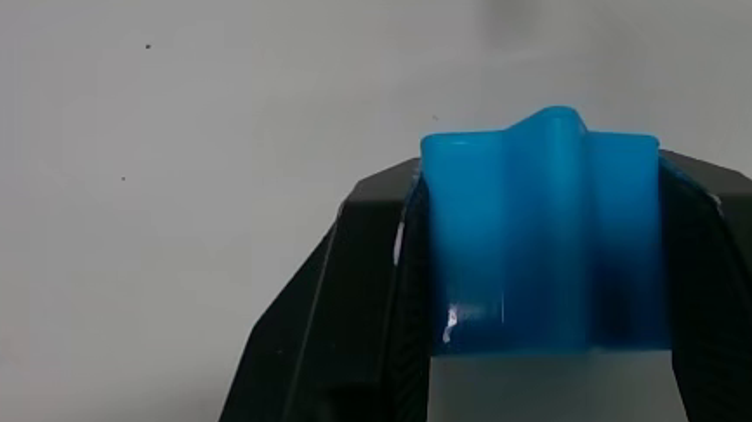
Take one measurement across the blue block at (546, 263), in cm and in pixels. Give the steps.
Physical size ≈ 2.9 cm
Opposite edges: (538, 114), (551, 351)
Size in the image = √((551 - 538)² + (351 - 114)²) = 237 px
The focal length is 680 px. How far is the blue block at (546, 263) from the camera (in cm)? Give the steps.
Depth = focal length · physical size / size in the image = 680 · 2.9 / 237 = 8.3 cm
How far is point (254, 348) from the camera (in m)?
0.063
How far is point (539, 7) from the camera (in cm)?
12.0
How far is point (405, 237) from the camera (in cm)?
7.2
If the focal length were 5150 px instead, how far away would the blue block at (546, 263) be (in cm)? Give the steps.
Depth = focal length · physical size / size in the image = 5150 · 2.9 / 237 = 63.0 cm
